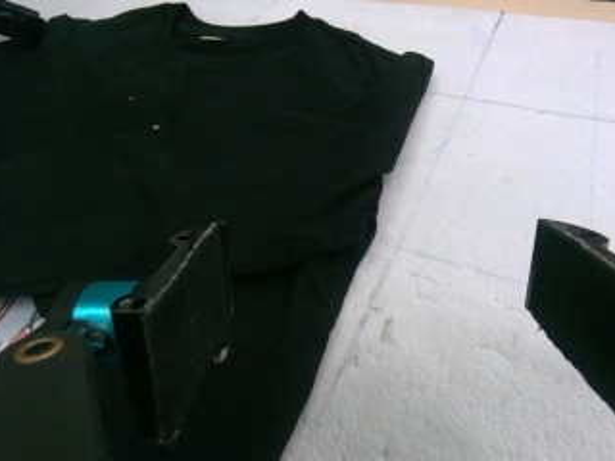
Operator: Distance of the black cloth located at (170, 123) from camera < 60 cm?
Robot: Yes
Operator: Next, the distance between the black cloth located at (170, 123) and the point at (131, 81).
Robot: 7.2 cm
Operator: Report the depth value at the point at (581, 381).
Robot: 13.3 cm
